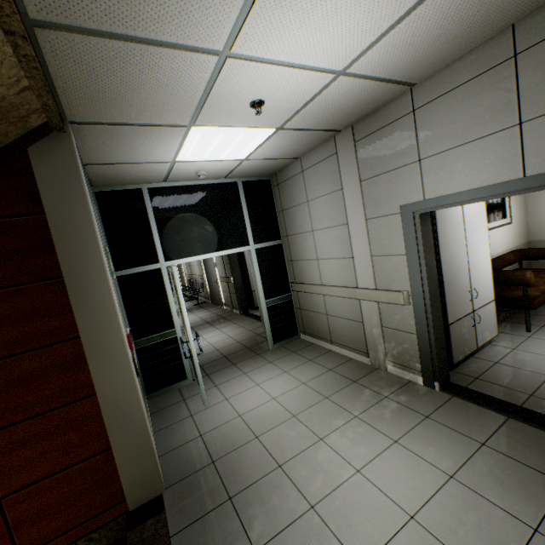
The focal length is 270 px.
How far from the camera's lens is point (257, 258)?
17.0ft

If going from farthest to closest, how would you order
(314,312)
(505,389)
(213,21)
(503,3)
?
(314,312)
(505,389)
(503,3)
(213,21)

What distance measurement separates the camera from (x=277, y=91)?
229 centimetres

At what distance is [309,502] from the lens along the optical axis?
84.7 inches

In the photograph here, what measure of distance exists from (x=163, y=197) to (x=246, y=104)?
249 cm

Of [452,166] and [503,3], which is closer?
[503,3]

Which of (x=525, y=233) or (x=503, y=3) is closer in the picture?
(x=503, y=3)

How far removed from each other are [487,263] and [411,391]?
2144 mm

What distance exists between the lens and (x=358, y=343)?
13.7 feet

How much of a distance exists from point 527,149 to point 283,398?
11.6 ft

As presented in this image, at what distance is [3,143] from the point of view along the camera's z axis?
1799 millimetres

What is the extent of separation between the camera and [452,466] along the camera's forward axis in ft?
7.31

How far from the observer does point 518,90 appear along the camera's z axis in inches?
81.3

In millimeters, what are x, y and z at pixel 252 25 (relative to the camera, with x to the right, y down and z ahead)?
(-114, -1404, 1547)

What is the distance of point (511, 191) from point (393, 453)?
2.45 m

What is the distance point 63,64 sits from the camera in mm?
1568

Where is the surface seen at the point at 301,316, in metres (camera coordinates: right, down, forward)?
(0.57, 0.88, 5.48)

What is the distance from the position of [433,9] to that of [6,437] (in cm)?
412

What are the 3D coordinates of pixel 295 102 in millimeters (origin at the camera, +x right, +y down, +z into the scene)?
(210, -1584, 2541)

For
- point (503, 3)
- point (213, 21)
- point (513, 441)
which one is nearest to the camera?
point (213, 21)

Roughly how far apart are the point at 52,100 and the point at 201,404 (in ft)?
12.0

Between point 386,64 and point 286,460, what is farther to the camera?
point 286,460

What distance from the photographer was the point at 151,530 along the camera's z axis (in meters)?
2.18
